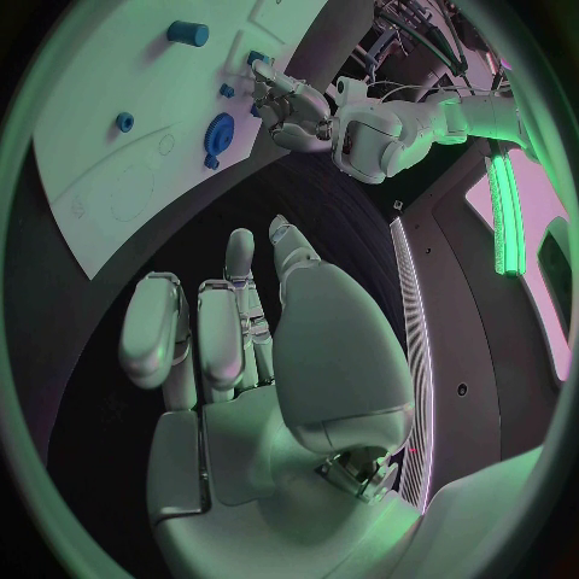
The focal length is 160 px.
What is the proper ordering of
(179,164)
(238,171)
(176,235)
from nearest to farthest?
1. (179,164)
2. (176,235)
3. (238,171)

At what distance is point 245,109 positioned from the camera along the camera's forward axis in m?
0.223

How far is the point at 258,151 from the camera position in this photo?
41.5 centimetres

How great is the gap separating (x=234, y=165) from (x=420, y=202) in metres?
3.153

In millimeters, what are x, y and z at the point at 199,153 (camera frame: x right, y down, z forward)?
(-137, -174, 205)

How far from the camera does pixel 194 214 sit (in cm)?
32.7

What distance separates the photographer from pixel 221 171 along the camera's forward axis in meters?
0.320

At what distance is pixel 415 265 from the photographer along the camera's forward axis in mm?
1607

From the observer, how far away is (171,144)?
0.476 feet

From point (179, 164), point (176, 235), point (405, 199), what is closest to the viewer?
point (179, 164)

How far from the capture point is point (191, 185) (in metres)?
0.238

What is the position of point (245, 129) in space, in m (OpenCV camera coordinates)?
(-0.081, -0.265, 0.269)

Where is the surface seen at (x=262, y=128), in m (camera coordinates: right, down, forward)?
(-0.058, -0.331, 0.338)

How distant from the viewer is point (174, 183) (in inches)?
7.73

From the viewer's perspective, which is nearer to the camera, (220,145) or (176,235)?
(220,145)

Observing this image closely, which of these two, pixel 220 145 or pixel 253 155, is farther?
pixel 253 155

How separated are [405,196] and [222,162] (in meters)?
3.147

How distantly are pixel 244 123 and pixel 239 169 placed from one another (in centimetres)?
14.8

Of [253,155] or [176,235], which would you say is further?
[253,155]

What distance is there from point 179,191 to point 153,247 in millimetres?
102

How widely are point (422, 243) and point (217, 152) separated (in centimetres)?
242.3

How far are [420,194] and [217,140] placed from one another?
3435 millimetres

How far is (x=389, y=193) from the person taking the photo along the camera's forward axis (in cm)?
221.7
